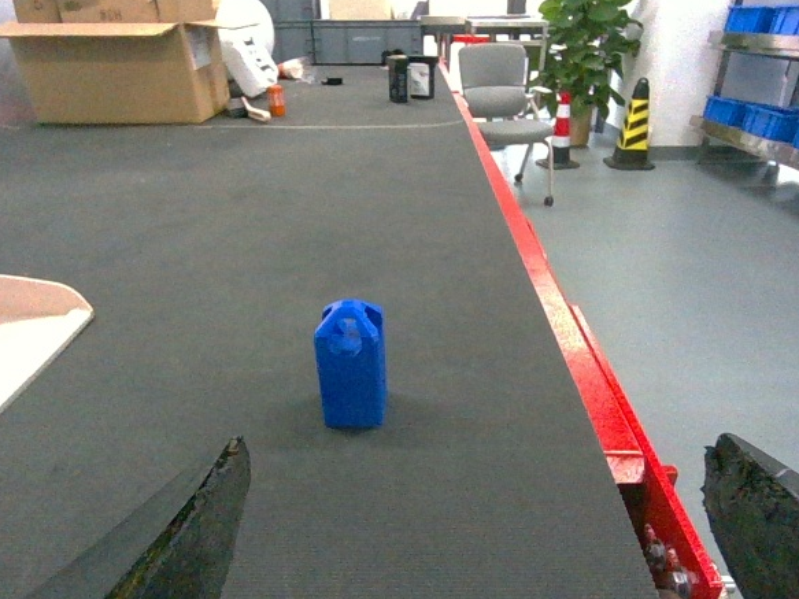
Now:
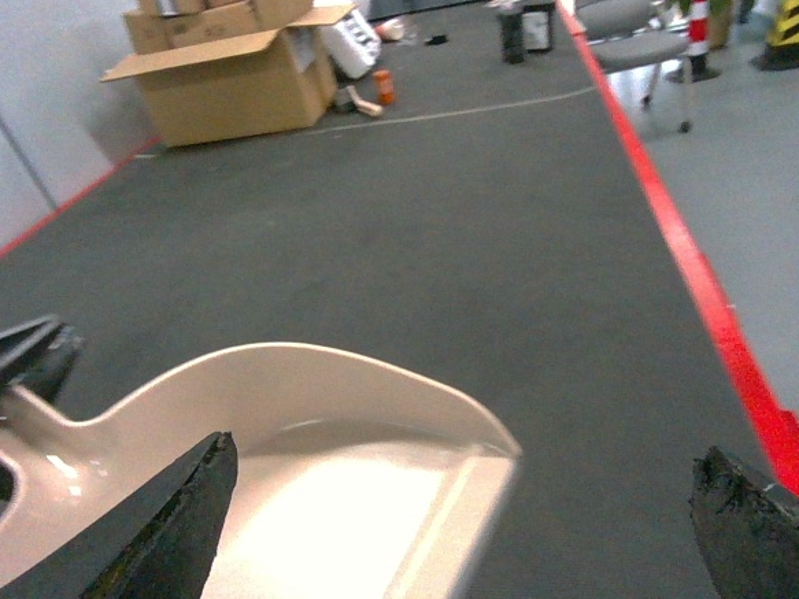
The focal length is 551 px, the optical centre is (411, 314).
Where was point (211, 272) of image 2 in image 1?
[70, 208]
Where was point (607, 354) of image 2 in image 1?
[440, 272]
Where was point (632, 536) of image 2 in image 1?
[438, 373]
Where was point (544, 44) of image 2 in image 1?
[426, 92]
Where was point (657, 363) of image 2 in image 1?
[480, 279]
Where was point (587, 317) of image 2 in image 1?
[428, 251]
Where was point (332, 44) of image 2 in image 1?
[230, 62]
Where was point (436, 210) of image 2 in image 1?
[308, 182]
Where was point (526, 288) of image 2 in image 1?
[379, 233]
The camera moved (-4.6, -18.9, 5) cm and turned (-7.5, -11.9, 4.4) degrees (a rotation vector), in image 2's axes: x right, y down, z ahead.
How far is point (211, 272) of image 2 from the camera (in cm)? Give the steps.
Same point in image 1: (70, 208)
Lens distortion: small
With the camera's turn undone = (70, 208) rotated by (7.5, 11.9, -4.4) degrees = (196, 166)
Disparity in y = 166 - 272 = -106 px
Pixels from centre = 166 - 314 = -148 px
Depth = (focal length × move down - pixels from centre × move ahead) / disparity = (551 × (-18.9) - (-148) × 5) / (-106) = (-10413.9 - (-740)) / (-106) = -9673.9 / (-106) = 91.3 cm
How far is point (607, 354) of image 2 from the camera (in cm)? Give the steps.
Same point in image 1: (440, 272)
Lens distortion: small
With the camera's turn undone = (440, 272) rotated by (7.5, 11.9, -4.4) degrees = (553, 189)
Disparity in y = 189 - 354 = -165 px
Pixels from centre = 189 - 314 = -125 px
Depth = (focal length × move down - pixels from centre × move ahead) / disparity = (551 × (-18.9) - (-125) × 5) / (-165) = (-10413.9 - (-625)) / (-165) = -9788.9 / (-165) = 59.3 cm
